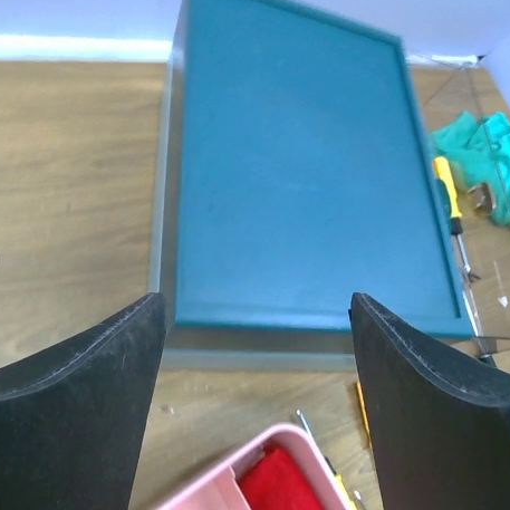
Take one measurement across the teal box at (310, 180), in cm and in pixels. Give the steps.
Real size ≈ 35.3 cm
Opposite edges: (310, 9), (310, 367)
Apparent size = 367 − 9 = 358 px
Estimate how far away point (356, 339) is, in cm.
14.3
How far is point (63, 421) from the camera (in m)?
0.078
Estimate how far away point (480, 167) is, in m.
0.479
